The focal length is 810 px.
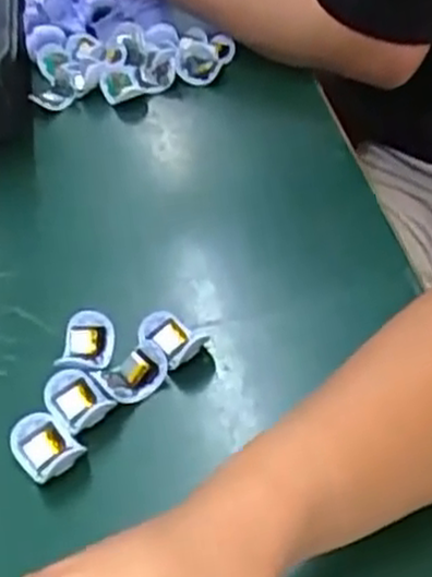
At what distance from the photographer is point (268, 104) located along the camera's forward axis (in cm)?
70.8

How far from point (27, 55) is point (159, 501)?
488 millimetres

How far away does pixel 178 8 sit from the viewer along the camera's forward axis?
0.808 m

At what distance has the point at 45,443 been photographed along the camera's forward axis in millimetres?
458

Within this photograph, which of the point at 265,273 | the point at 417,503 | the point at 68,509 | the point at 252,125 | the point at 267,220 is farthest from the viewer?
the point at 252,125

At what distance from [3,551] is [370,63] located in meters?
0.485

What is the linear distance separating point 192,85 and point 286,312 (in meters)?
0.297

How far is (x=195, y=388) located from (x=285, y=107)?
0.312 metres

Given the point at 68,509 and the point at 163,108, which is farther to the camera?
the point at 163,108

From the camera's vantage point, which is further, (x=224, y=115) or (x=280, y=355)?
(x=224, y=115)

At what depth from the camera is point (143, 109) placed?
722 millimetres

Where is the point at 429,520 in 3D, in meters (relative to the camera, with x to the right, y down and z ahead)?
(0.101, 0.110, 0.373)

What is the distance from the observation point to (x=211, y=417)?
0.468 metres

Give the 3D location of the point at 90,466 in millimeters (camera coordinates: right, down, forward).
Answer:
(-70, 99, 453)

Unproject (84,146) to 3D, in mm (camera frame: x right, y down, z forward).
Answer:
(-109, -119, 692)

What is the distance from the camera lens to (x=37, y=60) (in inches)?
30.56

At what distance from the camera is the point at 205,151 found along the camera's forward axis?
66.9 cm

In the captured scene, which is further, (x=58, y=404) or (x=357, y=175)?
(x=357, y=175)

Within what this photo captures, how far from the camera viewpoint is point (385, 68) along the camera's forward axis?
0.688m

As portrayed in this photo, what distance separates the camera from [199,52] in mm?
740

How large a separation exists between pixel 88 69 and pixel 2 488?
0.421m

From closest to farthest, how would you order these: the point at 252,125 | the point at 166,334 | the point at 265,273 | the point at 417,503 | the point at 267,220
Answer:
the point at 417,503
the point at 166,334
the point at 265,273
the point at 267,220
the point at 252,125

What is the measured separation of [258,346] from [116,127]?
30.1 cm
